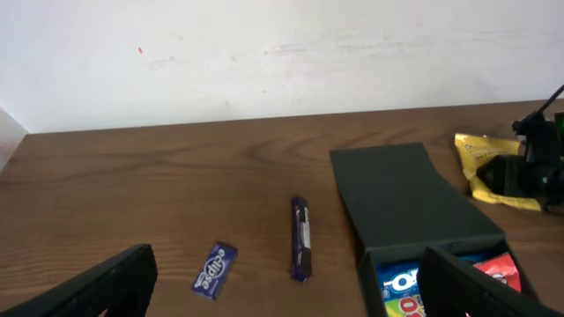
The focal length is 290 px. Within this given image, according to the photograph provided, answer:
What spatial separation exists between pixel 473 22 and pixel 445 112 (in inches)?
7.50

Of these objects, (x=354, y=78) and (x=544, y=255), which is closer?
(x=544, y=255)

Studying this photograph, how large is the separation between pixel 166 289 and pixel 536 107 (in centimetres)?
86.3

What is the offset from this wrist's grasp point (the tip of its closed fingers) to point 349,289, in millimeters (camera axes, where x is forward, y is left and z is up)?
(339, -100, -165)

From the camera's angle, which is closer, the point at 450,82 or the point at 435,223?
the point at 435,223

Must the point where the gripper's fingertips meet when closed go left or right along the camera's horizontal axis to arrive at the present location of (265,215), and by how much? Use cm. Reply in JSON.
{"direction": "left", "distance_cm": 3.3}

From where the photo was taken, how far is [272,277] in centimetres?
44.8

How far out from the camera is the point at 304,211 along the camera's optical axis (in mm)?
487

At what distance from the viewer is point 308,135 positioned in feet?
2.060

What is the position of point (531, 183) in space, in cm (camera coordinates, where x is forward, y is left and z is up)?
(42.5, -37.1, -3.7)

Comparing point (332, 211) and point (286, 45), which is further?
point (286, 45)

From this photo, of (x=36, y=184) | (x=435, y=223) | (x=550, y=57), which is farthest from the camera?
(x=550, y=57)

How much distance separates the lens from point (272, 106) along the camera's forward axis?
0.670 metres

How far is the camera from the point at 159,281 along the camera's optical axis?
1.473ft

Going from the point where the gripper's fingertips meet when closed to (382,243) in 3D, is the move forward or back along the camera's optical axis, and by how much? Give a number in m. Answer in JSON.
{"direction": "forward", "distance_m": 0.299}

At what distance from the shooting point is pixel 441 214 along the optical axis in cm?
44.5

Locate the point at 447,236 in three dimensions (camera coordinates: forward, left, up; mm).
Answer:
(400, -229, -109)

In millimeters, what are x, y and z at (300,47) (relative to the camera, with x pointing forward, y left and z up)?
(570, -33, 223)

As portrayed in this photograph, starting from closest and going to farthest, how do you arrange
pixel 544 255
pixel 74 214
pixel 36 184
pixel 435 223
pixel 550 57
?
pixel 435 223
pixel 544 255
pixel 74 214
pixel 36 184
pixel 550 57

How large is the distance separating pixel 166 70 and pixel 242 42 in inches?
6.66

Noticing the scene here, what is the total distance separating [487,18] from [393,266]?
51.3cm

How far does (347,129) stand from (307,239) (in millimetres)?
285

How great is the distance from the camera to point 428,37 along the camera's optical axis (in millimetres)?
573

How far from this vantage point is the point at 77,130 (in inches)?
25.89

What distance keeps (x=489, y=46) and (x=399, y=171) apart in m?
0.336

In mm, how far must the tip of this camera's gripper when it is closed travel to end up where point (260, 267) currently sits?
391

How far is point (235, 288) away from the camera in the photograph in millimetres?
440
